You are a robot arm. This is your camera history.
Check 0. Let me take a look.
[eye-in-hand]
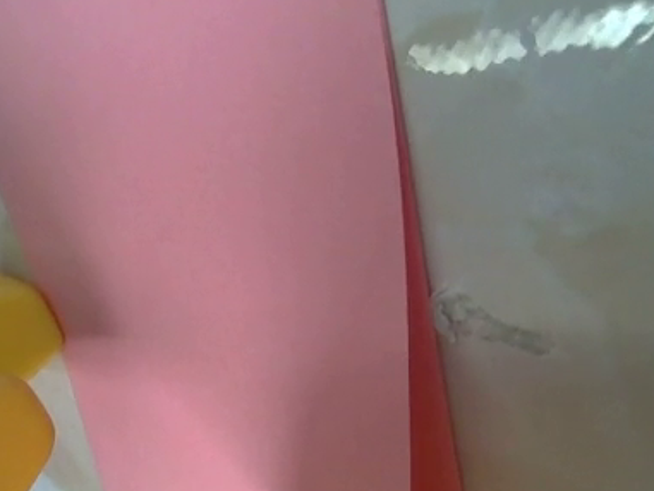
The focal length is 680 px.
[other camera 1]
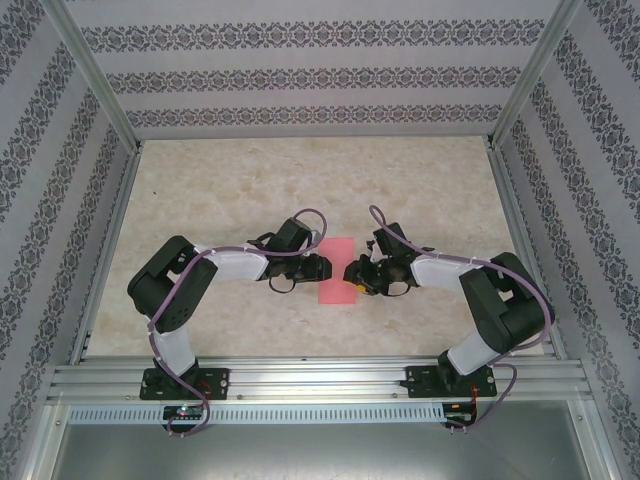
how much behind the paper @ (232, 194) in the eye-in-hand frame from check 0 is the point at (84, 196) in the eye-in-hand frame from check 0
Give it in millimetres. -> That's about 23 mm.
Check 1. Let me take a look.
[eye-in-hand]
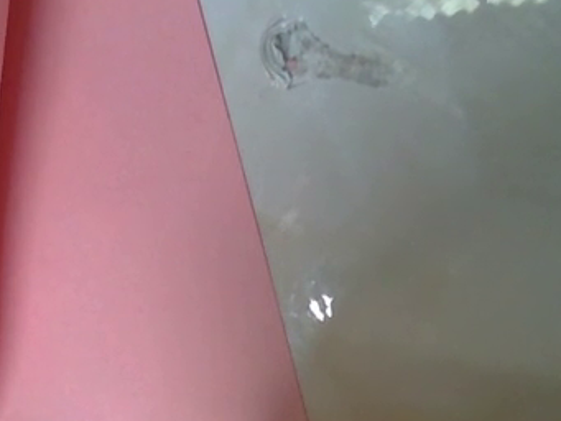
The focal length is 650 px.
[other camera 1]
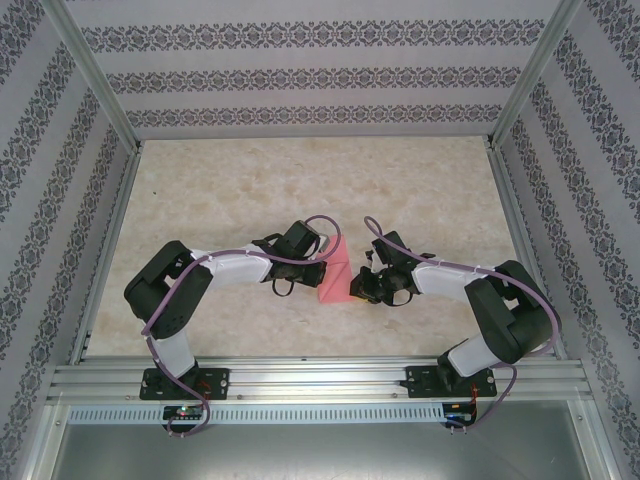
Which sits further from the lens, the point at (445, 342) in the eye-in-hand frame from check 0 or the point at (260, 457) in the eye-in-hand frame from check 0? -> the point at (260, 457) in the eye-in-hand frame from check 0
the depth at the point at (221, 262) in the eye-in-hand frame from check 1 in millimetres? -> About 78 mm from the camera.
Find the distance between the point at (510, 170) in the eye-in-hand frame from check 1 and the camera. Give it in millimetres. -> Around 57 mm.
